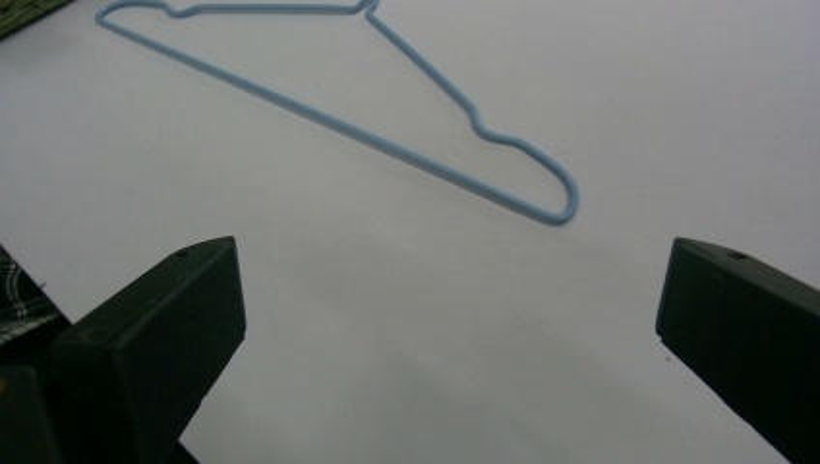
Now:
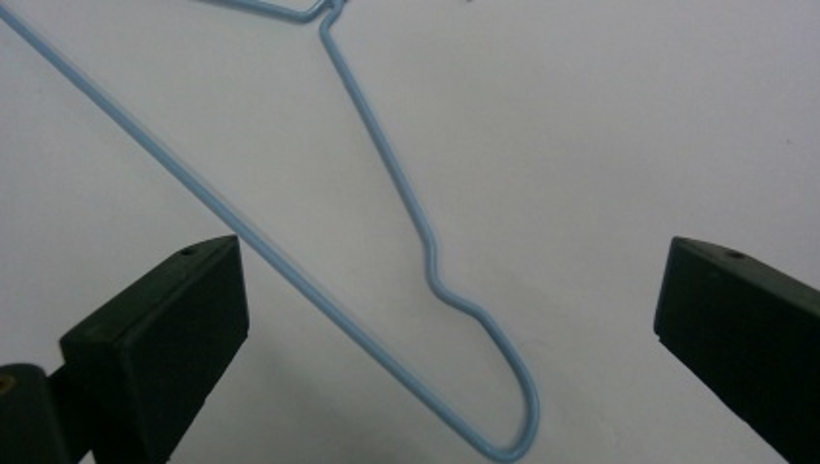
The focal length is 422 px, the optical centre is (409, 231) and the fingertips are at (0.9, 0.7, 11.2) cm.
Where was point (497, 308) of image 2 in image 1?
[530, 138]
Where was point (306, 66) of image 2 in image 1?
[360, 34]
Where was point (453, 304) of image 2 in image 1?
[496, 141]
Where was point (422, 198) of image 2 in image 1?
[459, 87]
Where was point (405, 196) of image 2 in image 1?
[447, 87]
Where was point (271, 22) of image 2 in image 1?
[329, 16]
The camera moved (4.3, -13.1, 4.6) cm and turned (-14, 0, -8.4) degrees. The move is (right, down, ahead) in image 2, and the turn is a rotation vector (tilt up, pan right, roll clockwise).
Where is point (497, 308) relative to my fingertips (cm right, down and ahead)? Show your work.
In image 1: (530, 138)
Lens distortion: small
Without the rotation = (530, 138) rotated by (14, 0, 8.4) degrees = (562, 43)
Shift in y = 43 - 308 = -265 px
Pixels from centre = 43 - 231 = -188 px
Depth = (focal length * move down - pixels from centre * move ahead) / shift = (422 * (-13.1) - (-188) * 4.6) / (-265) = (-5528.2 - (-864.8)) / (-265) = -4663.4 / (-265) = 17.6 cm
Right of the camera = (x - centre x) * depth / focal length = (497 - 409) * 17.6 / 422 = 3.7 cm
Down from the camera = (y - centre y) * depth / focal length = (308 - 231) * 17.6 / 422 = 3.2 cm
Offset = (right, down, depth) - fingertips = (3.7, 3.2, 17.6) - (0.9, 0.7, 11.2) = (2.8, 2.5, 6.4) cm
Would closing now pinch that exact spot? no
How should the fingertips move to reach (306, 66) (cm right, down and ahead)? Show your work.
In image 1: (360, 34)
Lens distortion: small
Without the rotation = (360, 34) rotated by (14, 0, 8.4) degrees = (394, -117)
Shift in y = -117 - 66 = -183 px
Pixels from centre = -117 - 231 = -348 px
Depth = (focal length * move down - pixels from centre * move ahead) / shift = (422 * (-13.1) - (-348) * 4.6) / (-183) = (-5528.2 - (-1600.8)) / (-183) = -3927.4 / (-183) = 21.5 cm
Right of the camera = (x - centre x) * depth / focal length = (306 - 409) * 21.5 / 422 = -5.2 cm
Down from the camera = (y - centre y) * depth / focal length = (66 - 231) * 21.5 / 422 = -8.4 cm
Offset = (right, down, depth) - fingertips = (-5.2, -8.4, 21.5) - (0.9, 0.7, 11.2) = (-6.1, -9.1, 10.3) cm
Would closing now pinch that exact spot? no
